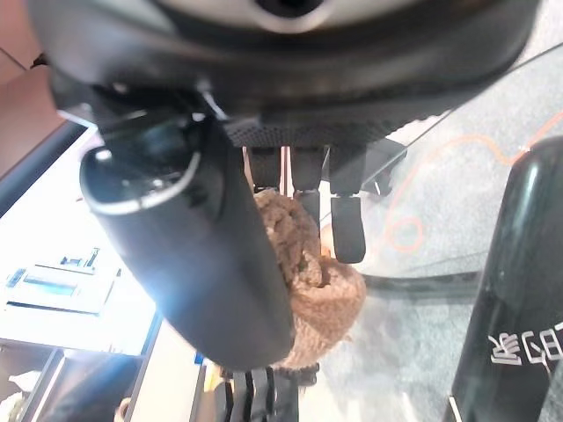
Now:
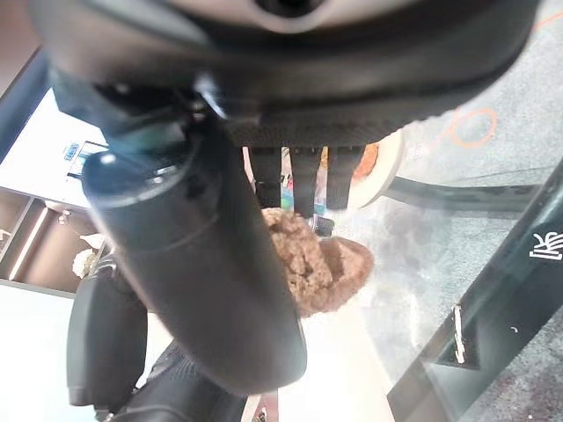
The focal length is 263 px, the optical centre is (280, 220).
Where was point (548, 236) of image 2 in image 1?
[501, 339]
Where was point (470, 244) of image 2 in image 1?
[440, 334]
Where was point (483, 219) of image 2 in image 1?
[444, 306]
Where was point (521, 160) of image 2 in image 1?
[458, 248]
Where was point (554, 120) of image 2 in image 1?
[473, 212]
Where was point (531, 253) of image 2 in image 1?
[493, 358]
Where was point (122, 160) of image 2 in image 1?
moved
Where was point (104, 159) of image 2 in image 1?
on the gripper
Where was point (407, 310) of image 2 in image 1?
out of view
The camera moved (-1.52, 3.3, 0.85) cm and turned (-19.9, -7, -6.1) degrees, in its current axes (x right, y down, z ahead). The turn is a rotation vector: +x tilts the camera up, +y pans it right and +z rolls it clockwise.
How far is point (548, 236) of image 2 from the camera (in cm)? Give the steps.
Match in image 1: (501, 339)
Lens distortion: small
Without the rotation = (501, 339) rotated by (19.9, 7, 6.1) degrees = (523, 271)
Parallax in y = 271 - 236 = 35 px
Pixels from centre = 271 - 220 = 51 px
Depth = (focal length · move down - pixels from centre · move ahead) / parallax = (263 · 3.3 - 51 · 0.85) / 35 = (867.9 - 43.35) / 35 = 824.55 / 35 = 23.6 cm
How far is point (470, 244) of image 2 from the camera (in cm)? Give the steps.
Match in image 1: (440, 334)
Lens distortion: small
Without the rotation = (440, 334) rotated by (19.9, 7, 6.1) degrees = (461, 258)
Parallax in y = 258 - 244 = 14 px
Pixels from centre = 258 - 220 = 38 px
Depth = (focal length · move down - pixels from centre · move ahead) / parallax = (263 · 3.3 - 38 · 0.85) / 14 = (867.9 - 32.3) / 14 = 835.6 / 14 = 59.7 cm
